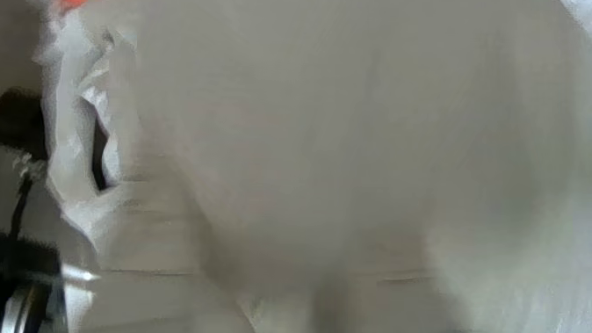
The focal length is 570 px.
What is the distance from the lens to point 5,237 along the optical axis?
1.919 ft

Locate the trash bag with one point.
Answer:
[334, 52]

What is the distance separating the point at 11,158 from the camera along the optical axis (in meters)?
0.544

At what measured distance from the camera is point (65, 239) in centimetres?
58.6

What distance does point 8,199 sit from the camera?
22.02 inches
